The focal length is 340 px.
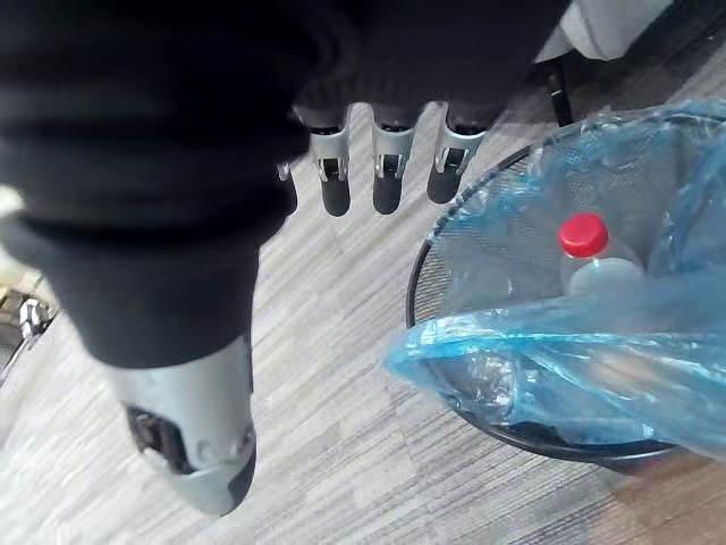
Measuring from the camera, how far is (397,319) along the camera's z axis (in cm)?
64.0

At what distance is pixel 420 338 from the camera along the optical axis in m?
0.20

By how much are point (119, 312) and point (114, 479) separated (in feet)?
4.41

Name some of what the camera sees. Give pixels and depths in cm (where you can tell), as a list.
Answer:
- red-capped bottle (598, 270)
- small bin (423, 266): 29.3 cm

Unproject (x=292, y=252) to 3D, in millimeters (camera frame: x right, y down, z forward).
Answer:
(-189, -98, 1075)

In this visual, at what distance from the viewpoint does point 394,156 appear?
16.8 centimetres

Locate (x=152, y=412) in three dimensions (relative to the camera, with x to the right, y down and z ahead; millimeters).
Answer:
(-49, 31, 84)

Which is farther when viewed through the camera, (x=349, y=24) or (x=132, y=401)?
(x=132, y=401)

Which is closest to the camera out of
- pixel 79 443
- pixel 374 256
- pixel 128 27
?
pixel 128 27

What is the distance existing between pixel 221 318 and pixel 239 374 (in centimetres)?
3.6

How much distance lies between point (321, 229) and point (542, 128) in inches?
23.61

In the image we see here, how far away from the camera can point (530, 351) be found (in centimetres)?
17.5

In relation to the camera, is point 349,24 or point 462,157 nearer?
point 349,24

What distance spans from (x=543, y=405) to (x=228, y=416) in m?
0.15

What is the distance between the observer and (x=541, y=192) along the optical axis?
0.900 ft

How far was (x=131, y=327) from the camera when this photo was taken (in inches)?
2.20

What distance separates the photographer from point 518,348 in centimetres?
17.8

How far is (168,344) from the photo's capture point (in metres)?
0.06
